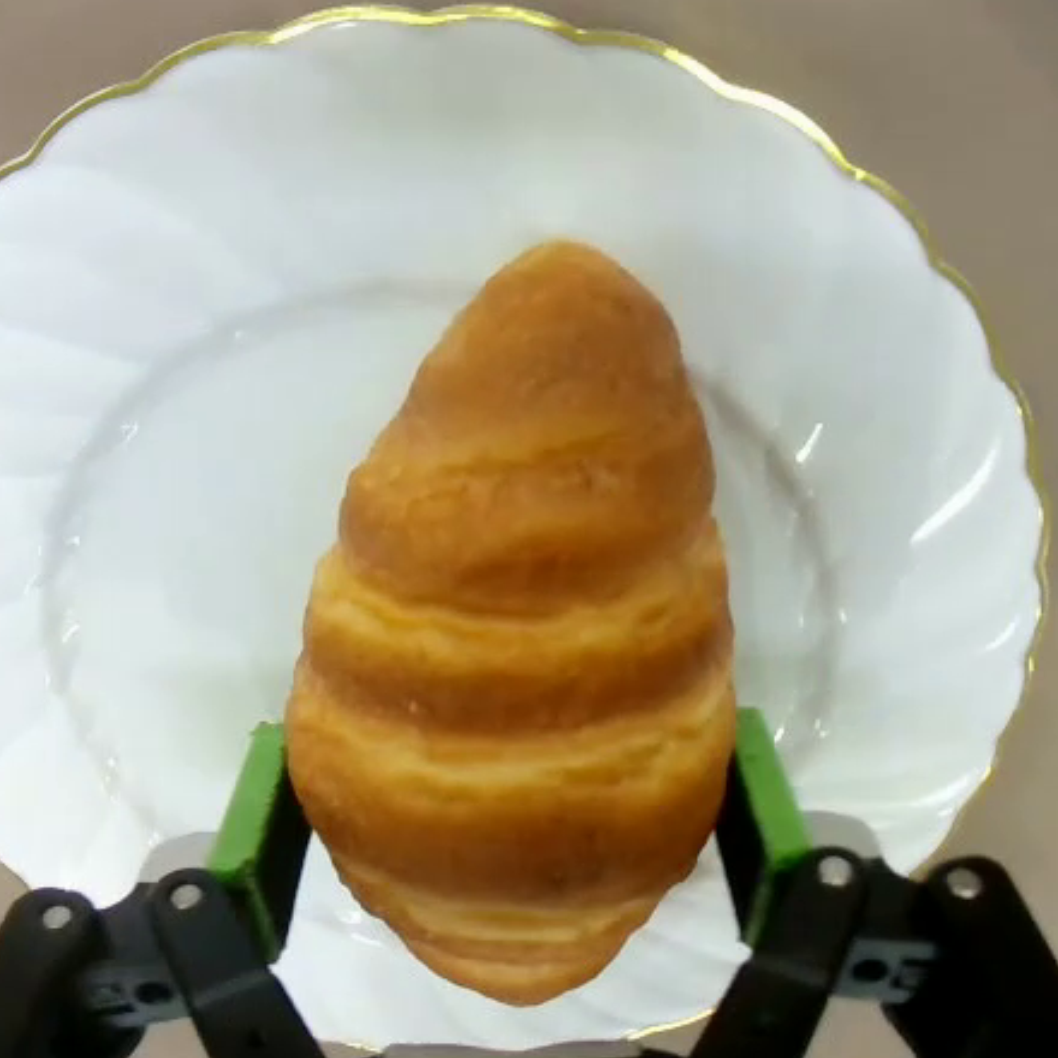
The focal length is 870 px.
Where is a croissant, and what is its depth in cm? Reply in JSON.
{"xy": [510, 708], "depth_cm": 10.6}
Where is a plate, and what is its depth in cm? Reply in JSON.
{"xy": [169, 323], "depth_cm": 11.8}
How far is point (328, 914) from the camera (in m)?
0.176
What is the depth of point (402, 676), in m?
0.110
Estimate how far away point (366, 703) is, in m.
0.114
